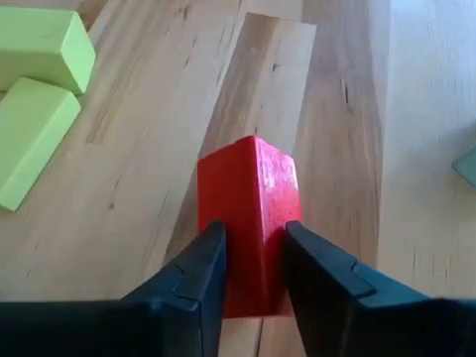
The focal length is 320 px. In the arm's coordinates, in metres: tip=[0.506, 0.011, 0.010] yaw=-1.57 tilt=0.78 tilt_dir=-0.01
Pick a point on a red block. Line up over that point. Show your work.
Red block: pixel (251, 212)
Where the gripper would land: (258, 234)
Offset right in the picture ≈ -0.004 m
Offset up in the picture ≈ 0.001 m
Picture right, in the arm's axes = (cos(yaw), sin(yaw)) = (cos(-1.57), sin(-1.57)) = (0.001, -1.000)
Picture up, in the arm's axes = (-sin(yaw), cos(yaw)) = (1.000, 0.001)
Move = offset right × picture right + offset up × picture up = -0.004 × (0.001, -1.000) + 0.001 × (1.000, 0.001) = (0.001, 0.004) m
Target = tip + move = (0.506, 0.011) + (0.001, 0.004) = (0.507, 0.015) m
Length of the move = √(0.001² + 0.004²) = 0.004 m
Already lined up (within 0.02 m)? 0.004 < 0.02, so yes
